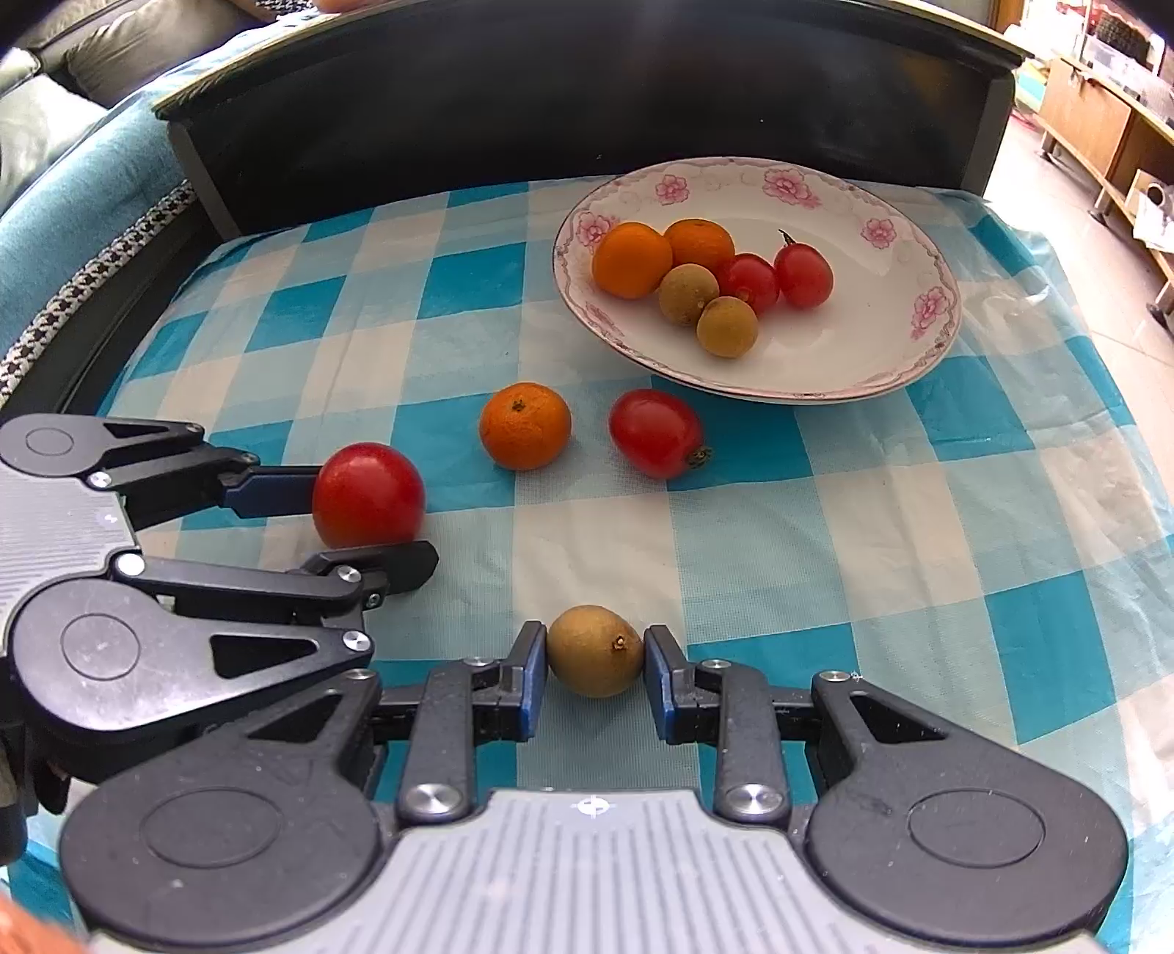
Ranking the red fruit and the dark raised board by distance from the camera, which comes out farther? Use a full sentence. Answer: Looking at the red fruit and the dark raised board, the one further back is the dark raised board.
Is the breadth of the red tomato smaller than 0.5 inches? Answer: no
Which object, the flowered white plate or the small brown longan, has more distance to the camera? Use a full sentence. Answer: Measured from the camera, the farther of the flowered white plate and the small brown longan is the flowered white plate.
